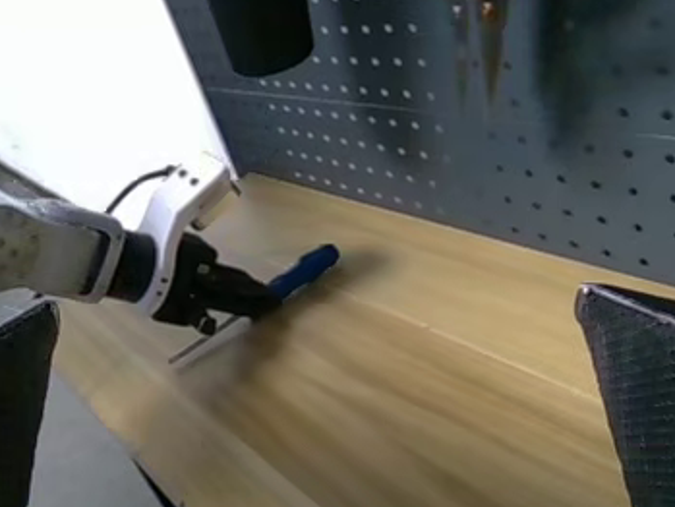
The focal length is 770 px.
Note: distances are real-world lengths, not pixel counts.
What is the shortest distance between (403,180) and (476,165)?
9.0cm

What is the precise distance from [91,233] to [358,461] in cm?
22.4

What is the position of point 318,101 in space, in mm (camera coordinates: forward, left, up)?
(643, 18, 127)

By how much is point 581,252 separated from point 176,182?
10.69 inches

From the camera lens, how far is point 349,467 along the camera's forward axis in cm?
42.6

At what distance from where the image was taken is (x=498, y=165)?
20.45 inches

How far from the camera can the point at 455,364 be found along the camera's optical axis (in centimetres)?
46.9

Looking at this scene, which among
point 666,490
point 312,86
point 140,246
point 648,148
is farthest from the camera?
point 312,86

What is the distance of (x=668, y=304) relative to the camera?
0.09 m

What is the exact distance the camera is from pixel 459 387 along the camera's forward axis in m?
0.45

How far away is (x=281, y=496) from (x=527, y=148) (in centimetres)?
25.8

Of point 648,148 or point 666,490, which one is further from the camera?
point 648,148

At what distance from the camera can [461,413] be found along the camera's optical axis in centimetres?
43.4

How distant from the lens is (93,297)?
0.51 metres

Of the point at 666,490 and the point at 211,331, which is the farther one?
the point at 211,331

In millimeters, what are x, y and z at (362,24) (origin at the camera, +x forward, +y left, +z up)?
(534, -16, 158)

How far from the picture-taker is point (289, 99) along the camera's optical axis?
0.68 metres

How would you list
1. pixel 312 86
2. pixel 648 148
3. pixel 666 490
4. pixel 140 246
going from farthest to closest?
pixel 312 86
pixel 140 246
pixel 648 148
pixel 666 490

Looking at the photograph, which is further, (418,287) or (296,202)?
(296,202)

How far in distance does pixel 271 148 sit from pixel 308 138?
0.261 ft

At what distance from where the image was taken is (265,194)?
2.522 feet

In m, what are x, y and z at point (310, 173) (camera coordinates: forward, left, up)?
(0.725, 0.027, 0.076)

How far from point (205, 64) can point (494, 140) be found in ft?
1.18
